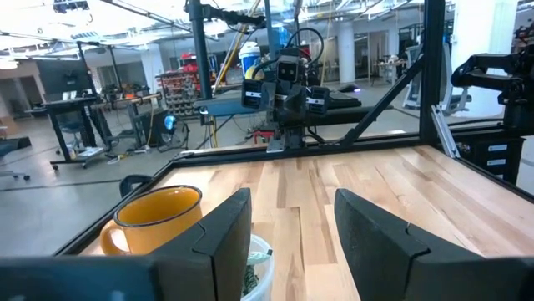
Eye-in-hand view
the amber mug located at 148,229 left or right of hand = left
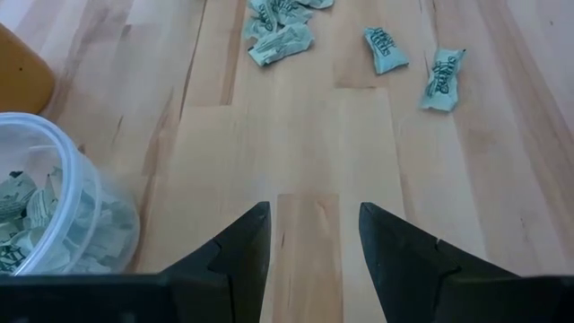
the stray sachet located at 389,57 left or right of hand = right
